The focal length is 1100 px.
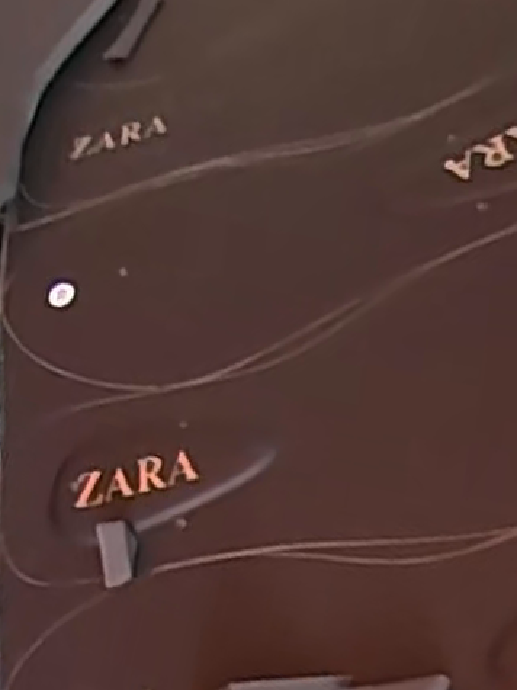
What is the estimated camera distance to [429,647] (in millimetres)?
307

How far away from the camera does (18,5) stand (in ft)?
1.86

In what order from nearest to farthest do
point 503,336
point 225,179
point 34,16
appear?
point 503,336
point 225,179
point 34,16

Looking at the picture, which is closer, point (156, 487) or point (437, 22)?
point (156, 487)

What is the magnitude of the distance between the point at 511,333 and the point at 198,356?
10.9 cm

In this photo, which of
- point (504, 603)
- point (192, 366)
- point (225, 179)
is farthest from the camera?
point (225, 179)

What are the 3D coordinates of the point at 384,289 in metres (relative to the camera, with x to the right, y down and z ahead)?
(0.041, -0.018, 0.372)

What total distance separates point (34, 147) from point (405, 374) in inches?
8.88

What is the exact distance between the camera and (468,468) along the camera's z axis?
32.8 cm

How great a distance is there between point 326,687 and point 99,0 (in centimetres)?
37.6

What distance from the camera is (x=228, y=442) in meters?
0.37

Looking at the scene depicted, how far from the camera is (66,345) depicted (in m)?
0.42

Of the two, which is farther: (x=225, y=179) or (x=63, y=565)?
(x=225, y=179)

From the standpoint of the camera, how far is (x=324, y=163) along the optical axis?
1.394ft

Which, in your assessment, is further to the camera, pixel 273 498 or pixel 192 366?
pixel 192 366

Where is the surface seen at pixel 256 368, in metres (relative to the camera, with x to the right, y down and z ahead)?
(-0.001, 0.008, 0.377)

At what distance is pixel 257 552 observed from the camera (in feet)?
1.12

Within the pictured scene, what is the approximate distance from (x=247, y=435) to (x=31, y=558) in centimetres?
8.6

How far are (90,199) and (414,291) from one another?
160 mm

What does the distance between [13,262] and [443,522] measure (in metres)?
0.22

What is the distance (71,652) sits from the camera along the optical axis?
347mm

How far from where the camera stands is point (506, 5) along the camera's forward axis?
0.44m

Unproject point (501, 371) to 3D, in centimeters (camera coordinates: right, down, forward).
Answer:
(7.4, 0.8, 34.1)
